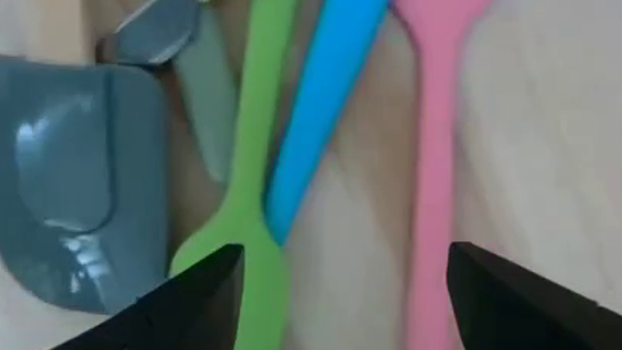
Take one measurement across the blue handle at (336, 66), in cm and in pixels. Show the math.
Real size: about 1.6 cm
Edge pixels: (307, 56), (359, 75)
Apparent size = sqrt((359 - 307)^2 + (75 - 56)^2) = 55 px
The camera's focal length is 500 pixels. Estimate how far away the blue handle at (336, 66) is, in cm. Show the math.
Distance = focal length * real size / apparent size = 500 * 1.6 / 55 = 14.5 cm
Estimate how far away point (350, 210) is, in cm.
17.0
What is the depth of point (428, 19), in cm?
15.2
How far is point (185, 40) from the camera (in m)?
0.15
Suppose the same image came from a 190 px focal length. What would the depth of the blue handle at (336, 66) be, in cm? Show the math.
Distance = focal length * real size / apparent size = 190 * 1.6 / 55 = 5.5 cm
